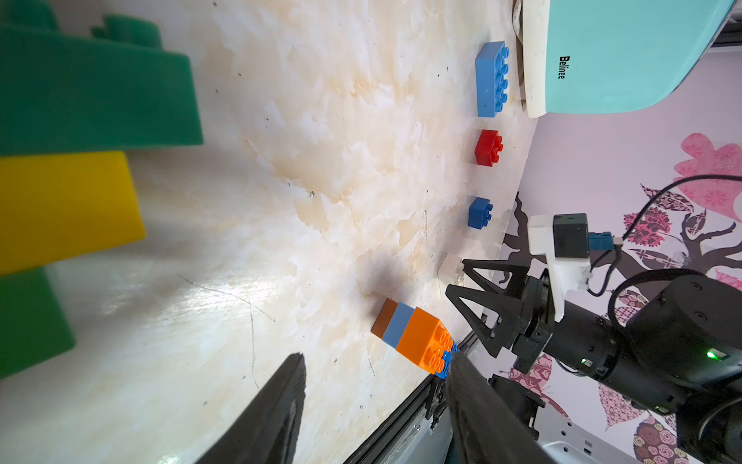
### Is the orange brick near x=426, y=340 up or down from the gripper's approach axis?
down

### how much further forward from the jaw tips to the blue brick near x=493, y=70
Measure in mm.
232 mm

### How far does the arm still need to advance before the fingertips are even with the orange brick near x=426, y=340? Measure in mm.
56 mm

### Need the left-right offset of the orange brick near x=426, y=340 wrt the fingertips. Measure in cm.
right: 3.5 cm

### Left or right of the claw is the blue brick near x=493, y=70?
right

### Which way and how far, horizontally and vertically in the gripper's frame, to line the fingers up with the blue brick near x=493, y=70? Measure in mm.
right: 119 mm and up: 98 mm

